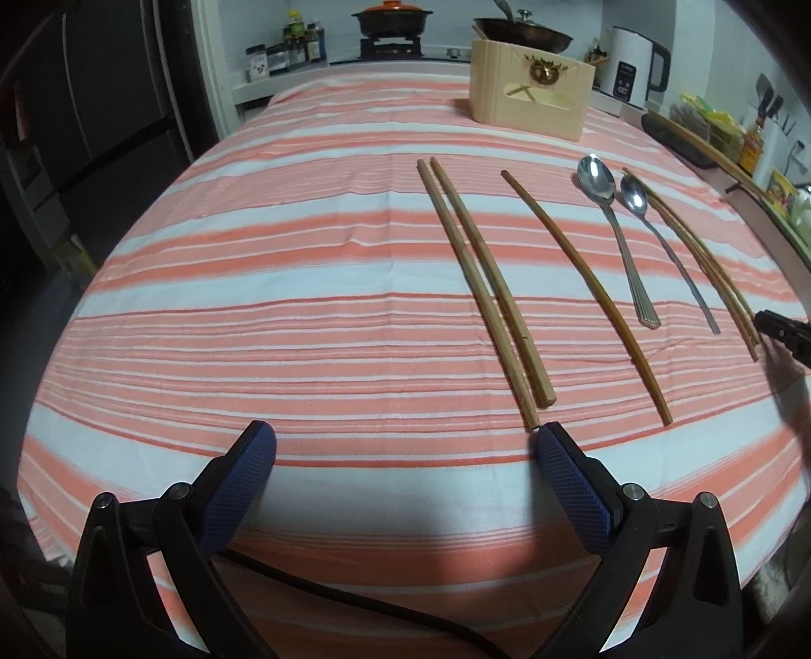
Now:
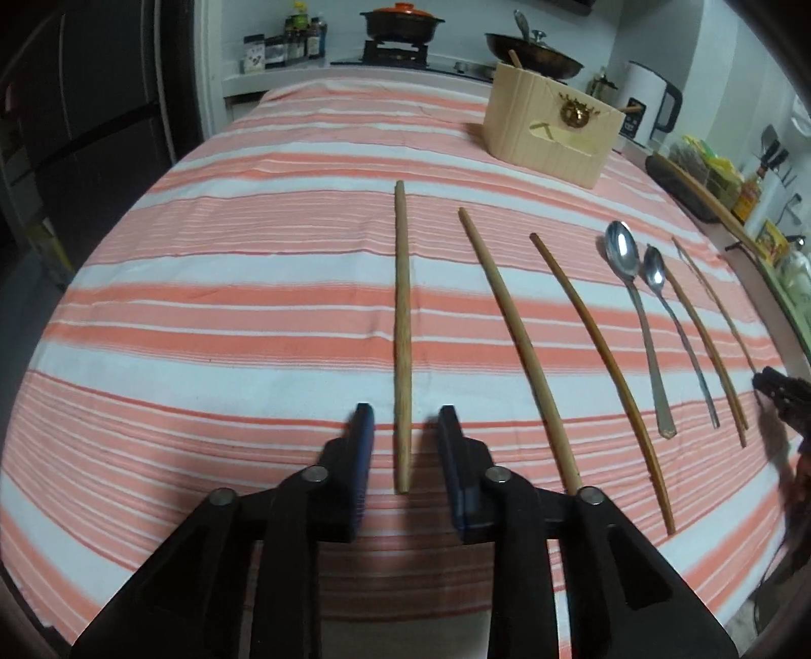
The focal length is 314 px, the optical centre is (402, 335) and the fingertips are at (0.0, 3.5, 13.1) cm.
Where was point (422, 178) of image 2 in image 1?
[406, 142]
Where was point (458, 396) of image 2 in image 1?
[415, 276]
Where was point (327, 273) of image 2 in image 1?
[316, 210]
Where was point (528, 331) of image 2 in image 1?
[482, 232]
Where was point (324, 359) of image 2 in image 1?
[307, 261]
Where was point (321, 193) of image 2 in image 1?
[317, 162]
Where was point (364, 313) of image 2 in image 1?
[343, 229]
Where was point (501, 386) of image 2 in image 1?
[456, 270]
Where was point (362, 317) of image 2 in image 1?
[341, 232]
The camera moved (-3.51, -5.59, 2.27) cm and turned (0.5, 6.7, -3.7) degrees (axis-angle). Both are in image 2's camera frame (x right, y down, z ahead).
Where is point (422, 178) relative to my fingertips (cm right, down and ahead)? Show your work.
Match in image 1: (406, 142)
Lens distortion: large, but it mostly cancels out here
Without the rotation = (406, 142) rotated by (-0.5, -6.7, 3.7) degrees = (382, 145)
Shift in x = 382 - 422 = -40 px
Pixels from centre = 382 - 402 = -20 px
Depth = (focal length * move right - pixels from centre * move ahead) / shift = (314 * (-3.51) - (-20) * 2.27) / (-40) = (-1102.14 - (-45.4)) / (-40) = -1056.74 / (-40) = 26.4 cm
Right of the camera ~ 1.8 cm
Down from the camera ~ -14.5 cm
From the fingertips = (right, down, depth) - fingertips = (1.8, -14.5, 26.4) - (0.0, 3.5, 13.1) = (1.8, -18.0, 13.3) cm
Would the fingertips close on that exact spot? no
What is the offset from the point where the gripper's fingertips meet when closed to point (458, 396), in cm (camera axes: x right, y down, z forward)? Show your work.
Match in image 1: (415, 276)
Lens distortion: small
Without the rotation = (415, 276) rotated by (-0.5, -6.7, 3.7) degrees = (382, 279)
Shift in y = 279 - 396 = -117 px
Pixels from centre = 279 - 335 = -56 px
Depth = (focal length * move down - pixels from centre * move ahead) / shift = (314 * (-5.59) - (-56) * 2.27) / (-117) = (-1755.26 - (-127.12)) / (-117) = -1628.14 / (-117) = 13.9 cm
Right of the camera = (x - centre x) * depth / focal length = (458 - 402) * 13.9 / 314 = 2.5 cm
Down from the camera = (y - centre y) * depth / focal length = (396 - 335) * 13.9 / 314 = 2.7 cm
From the fingertips = (right, down, depth) - fingertips = (2.5, 2.7, 13.9) - (0.0, 3.5, 13.1) = (2.5, -0.8, 0.8) cm
Would the fingertips close on that exact spot? maybe
